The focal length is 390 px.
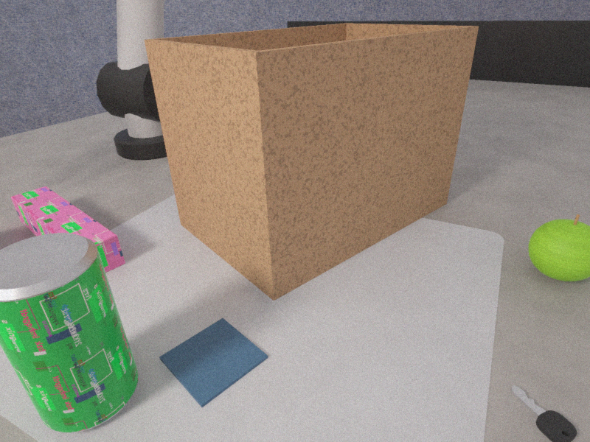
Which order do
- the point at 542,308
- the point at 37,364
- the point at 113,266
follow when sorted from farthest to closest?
the point at 113,266, the point at 542,308, the point at 37,364

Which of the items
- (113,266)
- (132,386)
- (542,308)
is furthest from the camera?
(113,266)

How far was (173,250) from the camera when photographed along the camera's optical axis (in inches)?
18.02

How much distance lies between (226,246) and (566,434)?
1.042 feet

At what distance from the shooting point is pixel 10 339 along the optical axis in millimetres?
218

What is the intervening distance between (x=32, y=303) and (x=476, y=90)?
49.73 inches

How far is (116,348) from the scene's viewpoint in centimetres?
26.1

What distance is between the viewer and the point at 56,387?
0.781 feet

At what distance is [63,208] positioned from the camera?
47.5 cm

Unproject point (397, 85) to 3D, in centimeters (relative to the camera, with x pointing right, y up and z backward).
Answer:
(10.0, 13.1, -37.8)

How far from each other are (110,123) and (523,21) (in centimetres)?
123.2

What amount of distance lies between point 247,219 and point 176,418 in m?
0.169

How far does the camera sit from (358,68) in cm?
33.5

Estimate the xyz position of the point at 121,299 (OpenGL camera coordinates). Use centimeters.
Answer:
(-17.0, -7.7, -38.3)

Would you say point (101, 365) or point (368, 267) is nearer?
point (101, 365)

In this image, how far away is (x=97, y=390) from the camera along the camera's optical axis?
25.3 cm

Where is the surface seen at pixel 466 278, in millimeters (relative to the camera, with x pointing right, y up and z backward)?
(174, -58, -396)

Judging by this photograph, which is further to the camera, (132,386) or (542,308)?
(542,308)

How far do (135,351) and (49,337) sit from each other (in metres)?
0.113

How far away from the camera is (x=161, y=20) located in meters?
0.695

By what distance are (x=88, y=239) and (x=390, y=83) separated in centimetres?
29.0

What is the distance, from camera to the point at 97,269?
238mm

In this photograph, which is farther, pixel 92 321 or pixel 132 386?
pixel 132 386
